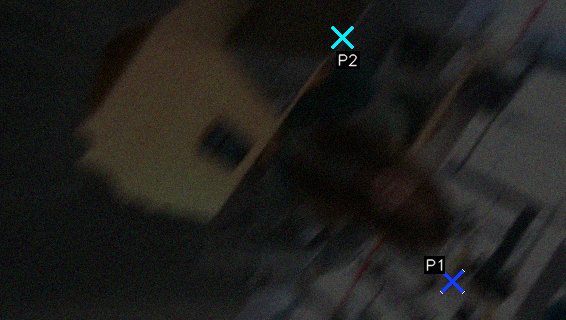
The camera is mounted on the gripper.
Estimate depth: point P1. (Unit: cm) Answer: 157.6
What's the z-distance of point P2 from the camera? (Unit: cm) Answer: 30.0
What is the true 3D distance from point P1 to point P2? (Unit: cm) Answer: 173.4
